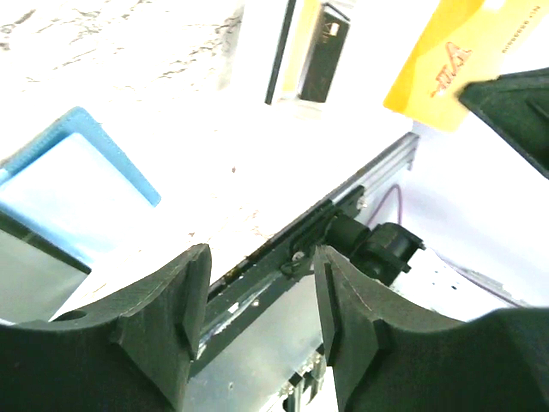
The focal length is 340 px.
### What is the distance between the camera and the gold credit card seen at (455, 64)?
20.0 cm

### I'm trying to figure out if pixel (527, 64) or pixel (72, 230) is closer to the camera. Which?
Pixel (72, 230)

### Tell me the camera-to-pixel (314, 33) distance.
32.8 cm

